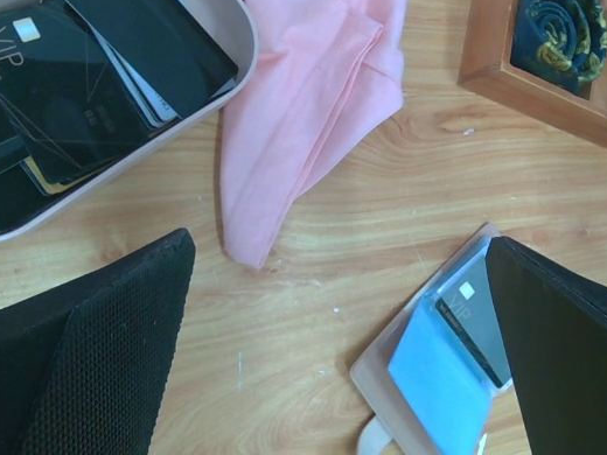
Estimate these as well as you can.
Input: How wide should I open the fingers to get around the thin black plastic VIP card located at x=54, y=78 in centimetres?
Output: 5.3
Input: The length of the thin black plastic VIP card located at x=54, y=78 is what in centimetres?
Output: 8.6
